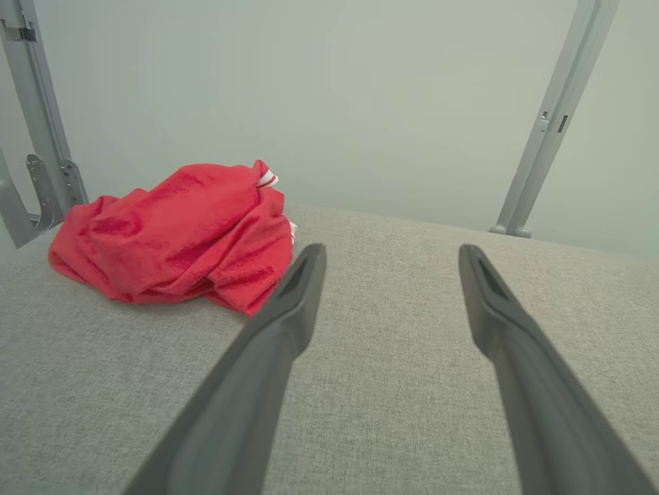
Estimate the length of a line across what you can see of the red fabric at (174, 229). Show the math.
True size ≈ 19.7 cm
Edge pixels: (65, 219), (291, 241)
Apparent size = √((291 - 65)² + (241 - 219)²) = 227 px
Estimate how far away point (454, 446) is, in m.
0.199
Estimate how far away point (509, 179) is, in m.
0.727
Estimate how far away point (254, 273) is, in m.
0.252
